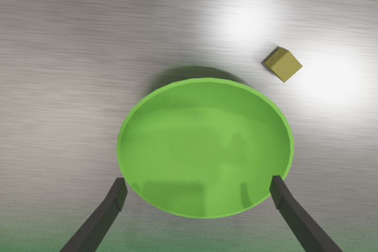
the bowl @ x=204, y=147 depth along approach from the jaw tips	6.7 cm
side offset from the jaws to the bowl	0.7 cm to the right
gripper lateral delta to the block	6.6 cm to the right
remaining gripper advance to the block	5.6 cm
